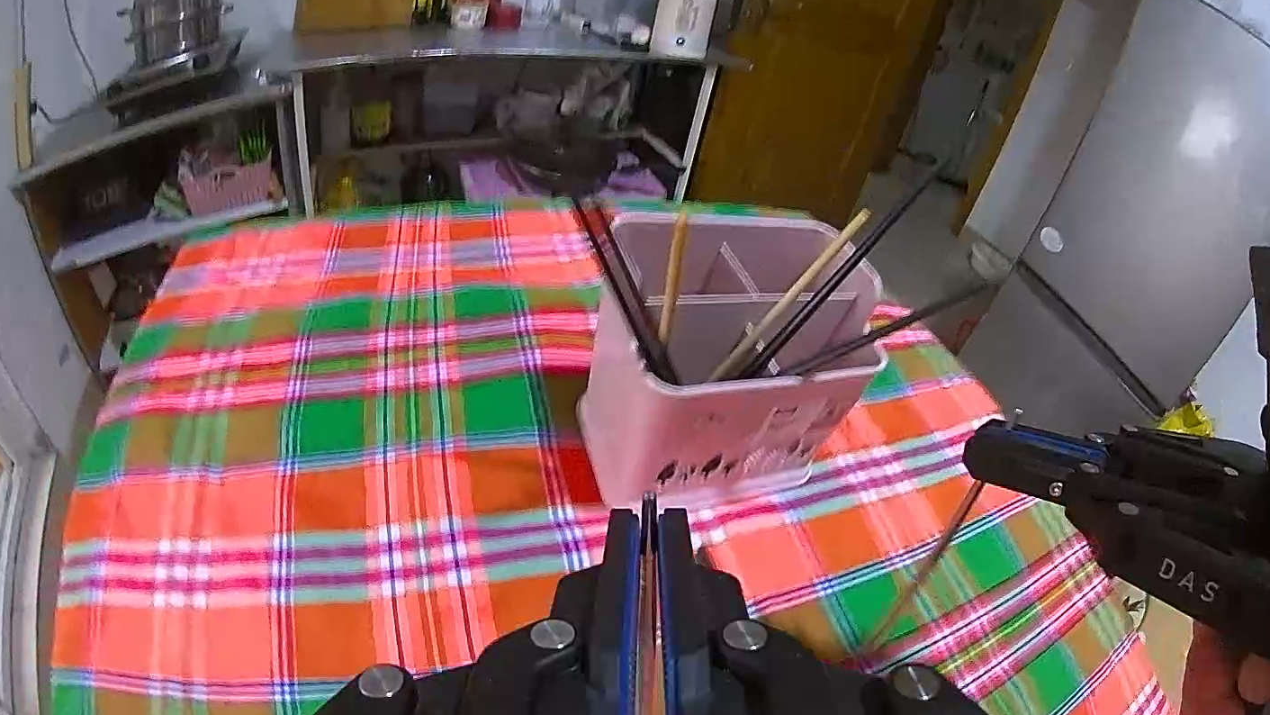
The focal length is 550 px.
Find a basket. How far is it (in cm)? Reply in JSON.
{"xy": [700, 440], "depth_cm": 28.5}
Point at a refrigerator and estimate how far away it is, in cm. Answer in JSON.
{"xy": [1110, 245], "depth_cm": 80.3}
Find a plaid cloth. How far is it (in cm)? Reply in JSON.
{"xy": [335, 465], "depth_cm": 28.7}
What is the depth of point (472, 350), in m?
0.368
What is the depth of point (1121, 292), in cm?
80.1
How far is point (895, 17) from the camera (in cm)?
146.3
